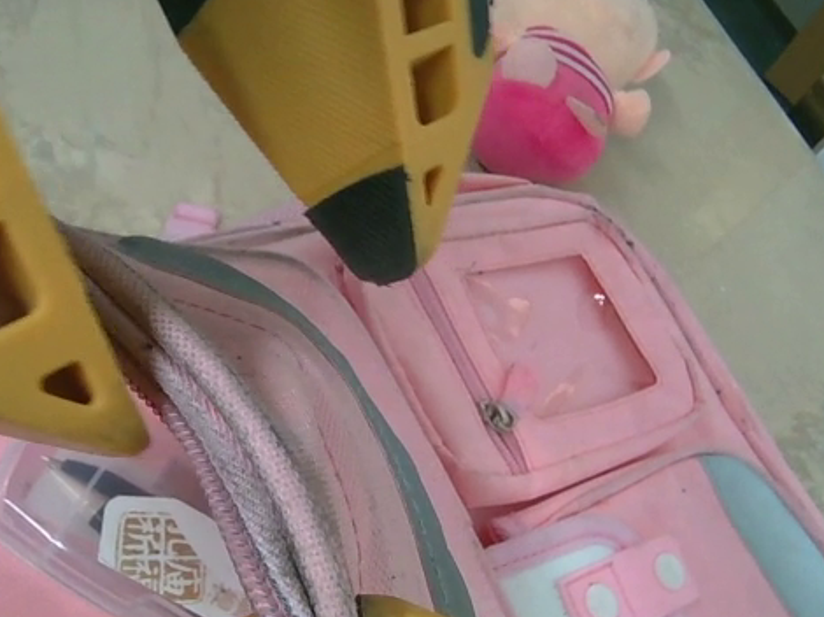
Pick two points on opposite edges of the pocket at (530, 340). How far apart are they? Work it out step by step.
Real size: about 12.8 cm
Edges: (457, 210), (603, 470)
Size in pixels = sqrt((603 - 457)^2 + (470 - 210)^2) = 298 px
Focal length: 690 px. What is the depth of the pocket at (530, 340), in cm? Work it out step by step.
Depth = focal length * real size / size in pixels = 690 * 12.8 / 298 = 29.6 cm
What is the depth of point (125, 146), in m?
0.407
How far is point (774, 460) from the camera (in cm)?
30.0
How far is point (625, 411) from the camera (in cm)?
28.1
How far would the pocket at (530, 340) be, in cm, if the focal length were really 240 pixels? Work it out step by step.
Depth = focal length * real size / size in pixels = 240 * 12.8 / 298 = 10.3 cm
